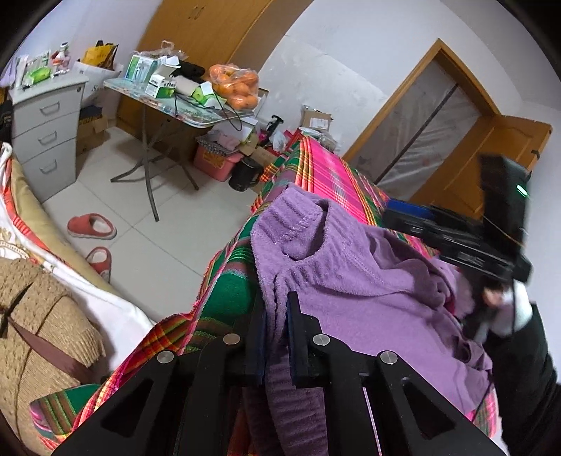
distance camera point [335, 72] 1191 millimeters.
From the camera, how far is point [109, 265]? 636 millimeters.
distance camera point [266, 133] 1508 millimeters.
How far are point [135, 325] and point [224, 106] from each other? 902 millimeters.
what is distance between point [189, 208] and point [226, 125] 674 millimeters.
I'd like the distance from the camera to point [226, 125]. 1321 millimeters.
